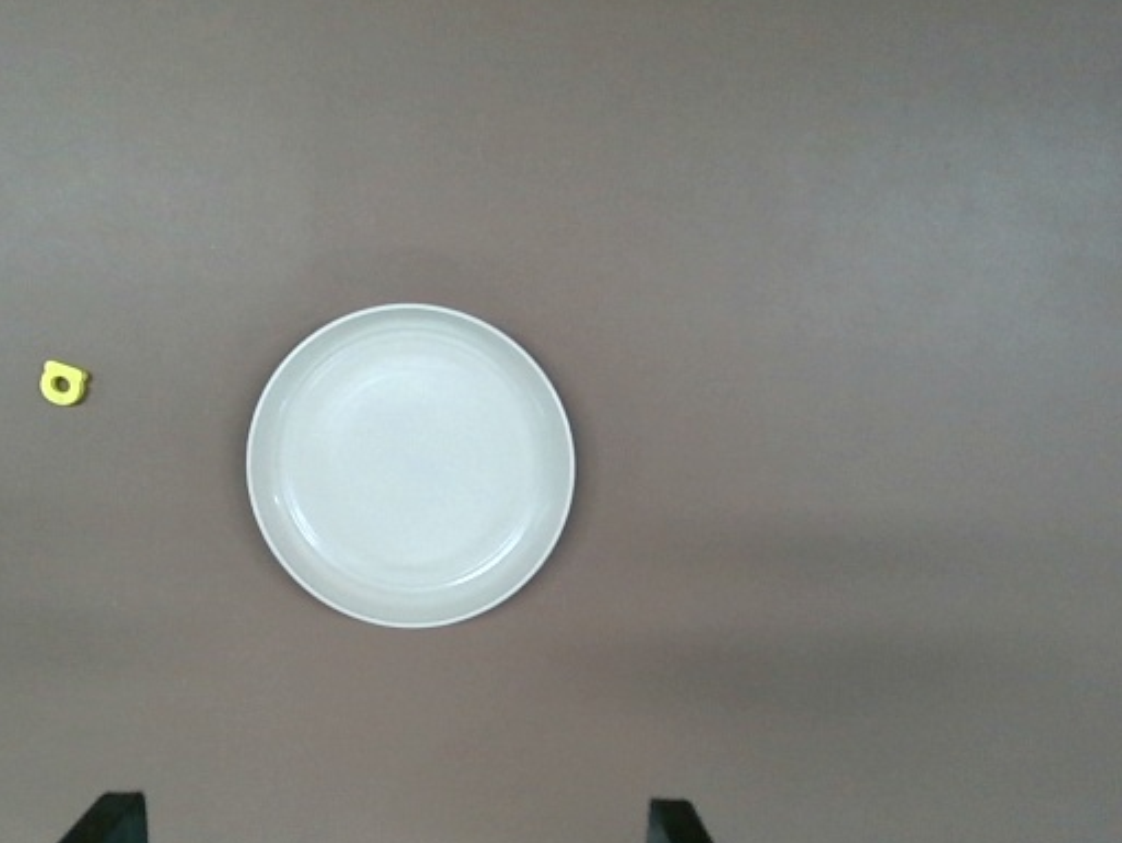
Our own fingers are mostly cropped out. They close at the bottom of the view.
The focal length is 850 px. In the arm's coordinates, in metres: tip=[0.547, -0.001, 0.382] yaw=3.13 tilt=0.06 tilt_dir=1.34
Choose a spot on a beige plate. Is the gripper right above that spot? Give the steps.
Beige plate: pixel (410, 467)
Going straight down, the gripper lands at: (446, 494)
Gap right in the image ≈ -0.022 m
Gap up in the image ≈ 0.018 m
Image right, in the arm's axes = (cos(yaw), sin(yaw)) = (cos(3.13), sin(3.13)) = (-1.000, 0.012)
Image up, in the arm's axes = (-sin(yaw), cos(yaw)) = (-0.012, -1.000)
Move = gap right × image right + gap up × image up = -0.022 × (-1.000, 0.012) + 0.018 × (-0.012, -1.000) = (0.022, -0.018) m
Target = tip + move = (0.547, -0.001) + (0.022, -0.018) = (0.569, -0.019) m
Distance to move = √(0.022² + (-0.018)²) = 0.028 m
Lined up (within 0.02 m)? 0.028 ≥ 0.02, so no
